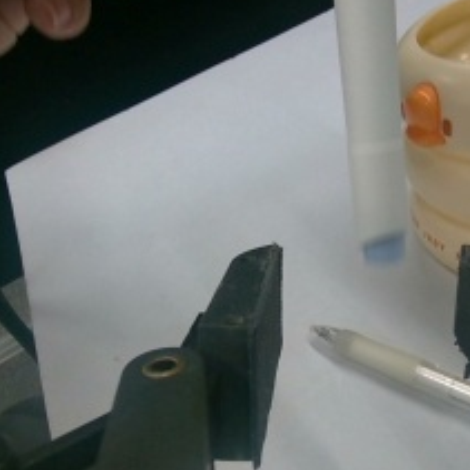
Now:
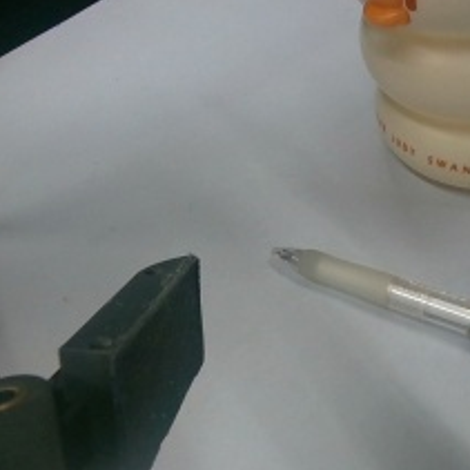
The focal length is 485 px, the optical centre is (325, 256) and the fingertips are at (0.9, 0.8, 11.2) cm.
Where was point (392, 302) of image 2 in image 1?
[419, 383]
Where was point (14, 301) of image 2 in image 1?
[69, 358]
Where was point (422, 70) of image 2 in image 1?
[455, 182]
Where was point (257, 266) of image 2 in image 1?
[295, 341]
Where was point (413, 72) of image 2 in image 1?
[447, 183]
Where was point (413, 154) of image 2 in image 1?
[442, 250]
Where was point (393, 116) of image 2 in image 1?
[427, 217]
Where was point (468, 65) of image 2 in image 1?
out of view
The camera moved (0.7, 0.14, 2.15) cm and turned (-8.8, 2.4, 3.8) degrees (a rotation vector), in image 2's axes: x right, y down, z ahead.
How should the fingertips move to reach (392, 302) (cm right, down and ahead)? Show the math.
Same point in image 1: (419, 383)
Lens distortion: small
Without the rotation = (419, 383) rotated by (8.8, -2.4, -3.8) degrees = (401, 300)
Parallax in x = 401 - 392 = 9 px, too small to triangulate
Depth by eye ≈ 16.9 cm
Right of the camera = (x - centre x) · depth / focal length = (392 - 325) · 16.9 / 485 = 2.3 cm
Down from the camera = (y - centre y) · depth / focal length = (302 - 256) · 16.9 / 485 = 1.6 cm
Offset = (right, down, depth) - fingertips = (2.3, 1.6, 16.9) - (0.9, 0.8, 11.2) = (1.4, 0.8, 5.7) cm
Between the fingers? no
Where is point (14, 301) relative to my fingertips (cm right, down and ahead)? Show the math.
Same point in image 1: (69, 358)
Lens distortion: small
Without the rotation = (69, 358) rotated by (8.8, -2.4, -3.8) degrees = (54, 301)
Parallax in x = 54 - 14 = 40 px
Pixels from centre = 54 - 325 = -271 px
Depth = (focal length · move right - pixels from centre · move ahead) / parallax = (485 · 0.7 - (-271) · 2.15) / 40 = (339.5 - (-582.65)) / 40 = 922.15 / 40 = 23.1 cm
Right of the camera ≈ -15.0 cm
Down from the camera ≈ 2.2 cm
Offset = (right, down, depth) - fingertips = (-15.0, 2.2, 23.1) - (0.9, 0.8, 11.2) = (-15.9, 1.4, 11.9) cm
Between the fingers? no
